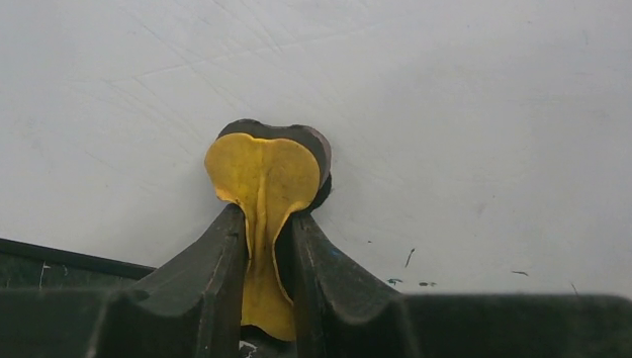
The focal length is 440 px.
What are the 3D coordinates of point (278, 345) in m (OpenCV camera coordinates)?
(-0.015, 0.064, 0.169)

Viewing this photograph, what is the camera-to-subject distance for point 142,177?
0.150 meters

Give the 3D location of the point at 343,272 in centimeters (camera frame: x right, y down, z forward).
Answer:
(0.5, 1.9, 9.0)

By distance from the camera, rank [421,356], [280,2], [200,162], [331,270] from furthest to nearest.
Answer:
[200,162] > [280,2] > [331,270] > [421,356]

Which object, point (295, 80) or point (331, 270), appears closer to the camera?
point (331, 270)

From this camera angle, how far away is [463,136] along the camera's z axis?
142 mm

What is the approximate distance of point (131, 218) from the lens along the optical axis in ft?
0.514

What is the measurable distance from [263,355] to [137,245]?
0.064 meters

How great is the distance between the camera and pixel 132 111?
140mm

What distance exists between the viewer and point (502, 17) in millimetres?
129

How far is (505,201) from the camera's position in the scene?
153 millimetres

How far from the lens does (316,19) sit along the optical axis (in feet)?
0.424

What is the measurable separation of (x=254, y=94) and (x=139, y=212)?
0.062 m

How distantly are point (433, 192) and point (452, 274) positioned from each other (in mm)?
34

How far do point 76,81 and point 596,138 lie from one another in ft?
0.549

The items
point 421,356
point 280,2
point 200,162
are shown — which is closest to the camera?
point 421,356

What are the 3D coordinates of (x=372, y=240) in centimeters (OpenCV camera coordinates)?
(1.9, 2.1, 15.6)

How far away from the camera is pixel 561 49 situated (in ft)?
0.436

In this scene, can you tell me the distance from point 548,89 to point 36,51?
0.528ft

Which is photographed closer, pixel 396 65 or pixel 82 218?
pixel 396 65

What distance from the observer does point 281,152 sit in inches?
4.90

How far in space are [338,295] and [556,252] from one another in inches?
4.60

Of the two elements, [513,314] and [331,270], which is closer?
[513,314]
